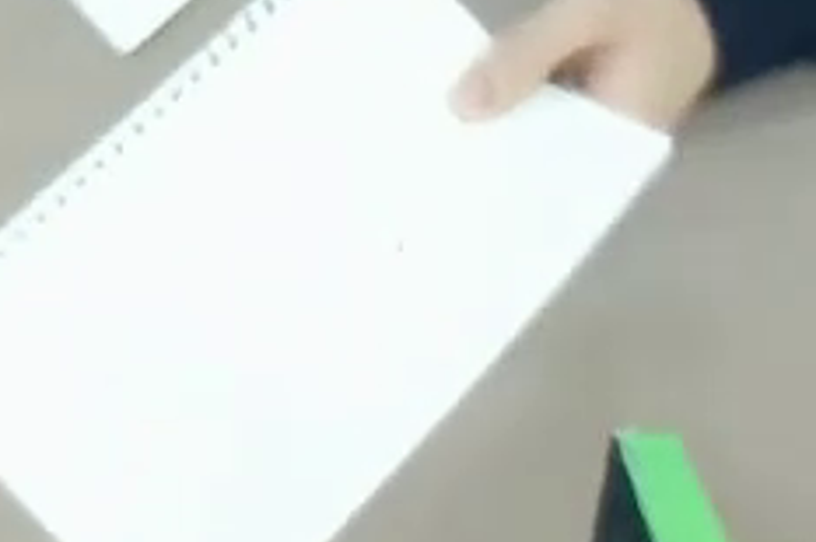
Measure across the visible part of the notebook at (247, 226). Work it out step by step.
Actual span ~ 17.8 cm
Edge pixels: (133, 112), (440, 418)
Span in pixels = sqrt((440 - 133)**2 + (418 - 112)**2) = 433 px
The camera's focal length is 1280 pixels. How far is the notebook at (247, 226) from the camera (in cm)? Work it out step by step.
Distance from the camera = focal length * actual span / span in pixels = 1280 * 17.8 / 433 = 52.6 cm
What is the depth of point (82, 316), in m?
0.511
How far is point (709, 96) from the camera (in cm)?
46.8
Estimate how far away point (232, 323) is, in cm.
50.0
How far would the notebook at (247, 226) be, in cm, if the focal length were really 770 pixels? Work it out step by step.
Distance from the camera = focal length * actual span / span in pixels = 770 * 17.8 / 433 = 31.7 cm
